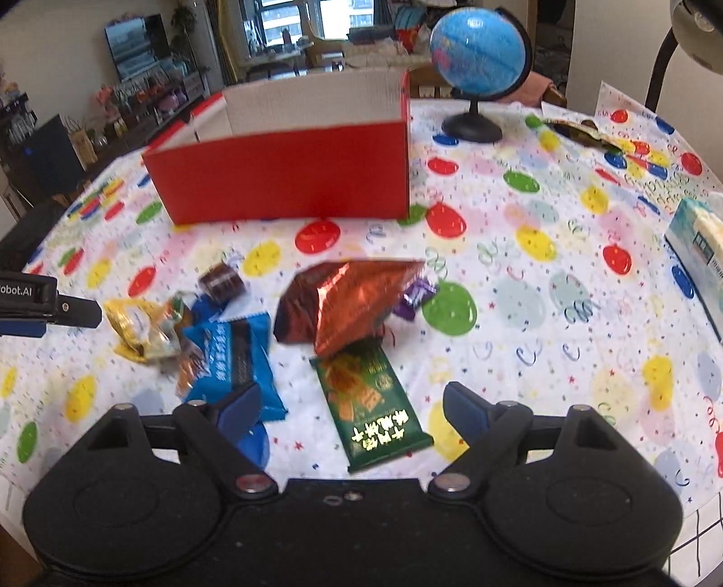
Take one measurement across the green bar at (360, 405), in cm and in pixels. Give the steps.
True span ≈ 4.9 cm
Endpoints: (331, 416), (404, 390)
Span in the image = √((404 - 331)² + (416 - 390)²) = 77 px
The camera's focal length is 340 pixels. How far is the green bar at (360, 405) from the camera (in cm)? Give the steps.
Depth = focal length × true span / span in the image = 340 × 4.9 / 77 = 21.6 cm
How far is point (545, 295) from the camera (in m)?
0.256
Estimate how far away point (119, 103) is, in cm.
219.9
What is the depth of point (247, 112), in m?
0.439
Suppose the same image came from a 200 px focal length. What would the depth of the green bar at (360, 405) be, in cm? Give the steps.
Depth = focal length × true span / span in the image = 200 × 4.9 / 77 = 12.7 cm
